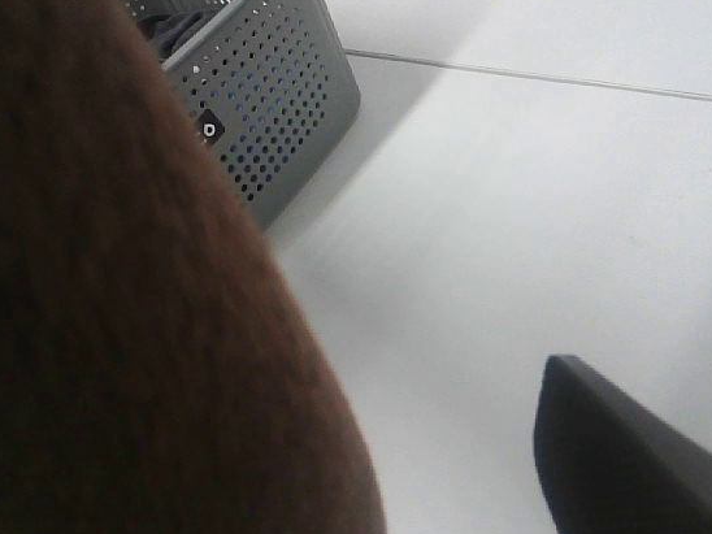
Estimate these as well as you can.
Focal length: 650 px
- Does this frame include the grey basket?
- Yes
